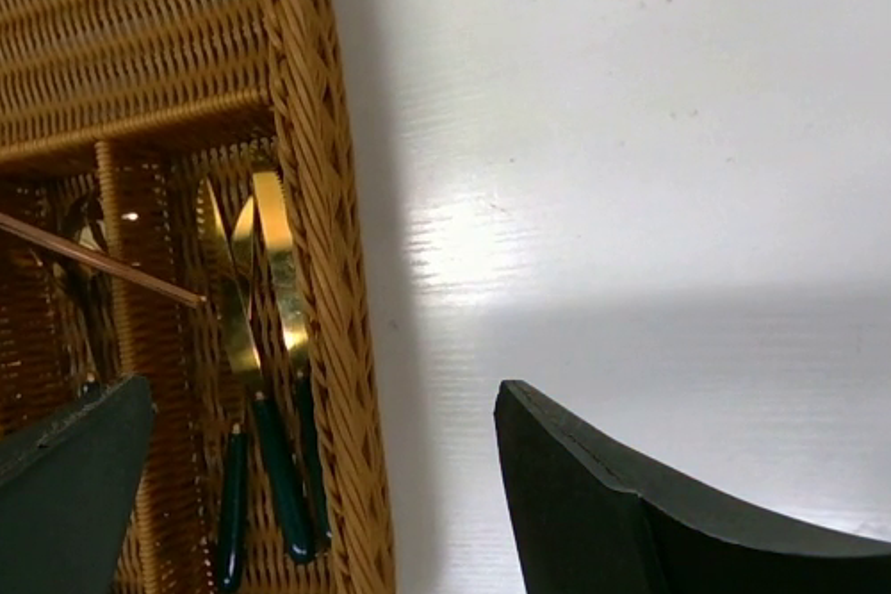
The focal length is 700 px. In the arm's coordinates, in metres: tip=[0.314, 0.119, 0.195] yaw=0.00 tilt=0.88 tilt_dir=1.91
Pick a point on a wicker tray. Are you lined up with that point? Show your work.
Wicker tray: at (40, 45)
Spot straight below the gripper: (486, 326)
Offset right in the image ~ -0.242 m
Offset up in the image ~ 0.146 m
Image right, in the arm's axes = (cos(yaw), sin(yaw)) = (cos(0.00), sin(0.00)) = (1.000, 0.000)
Image up, in the arm's axes = (-sin(yaw), cos(yaw)) = (0.000, 1.000)
Move = offset right * image right + offset up * image up = -0.242 * (1.000, 0.000) + 0.146 * (0.000, 1.000) = (-0.242, 0.146) m
New position = tip + move = (0.314, 0.119) + (-0.242, 0.146) = (0.072, 0.265) m
Distance to move = sqrt((-0.242)**2 + 0.146**2) = 0.283 m
Lined up (within 0.02 m)? 0.283 >= 0.02, so no
